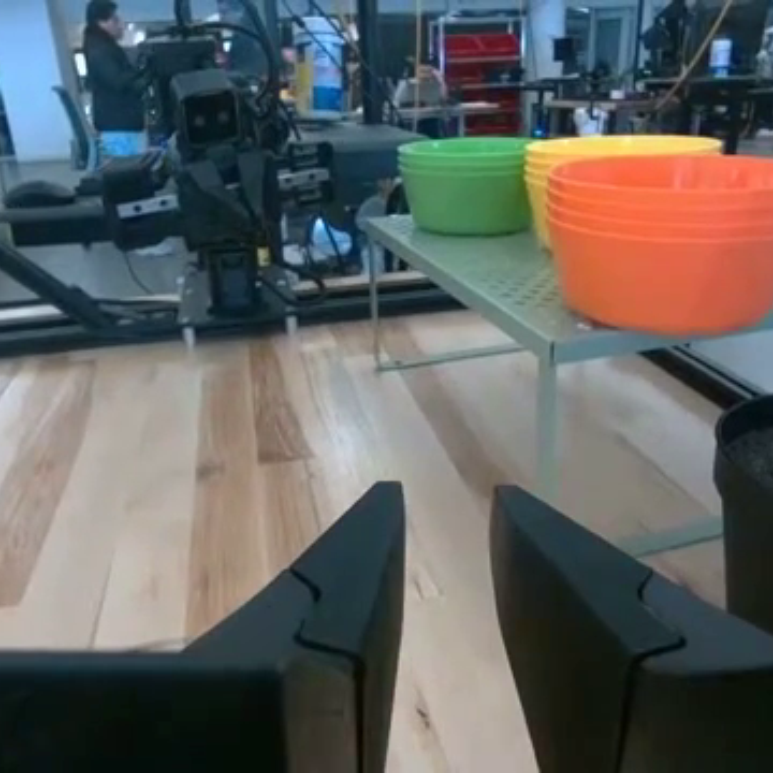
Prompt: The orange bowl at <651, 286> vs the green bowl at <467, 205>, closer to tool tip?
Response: The orange bowl.

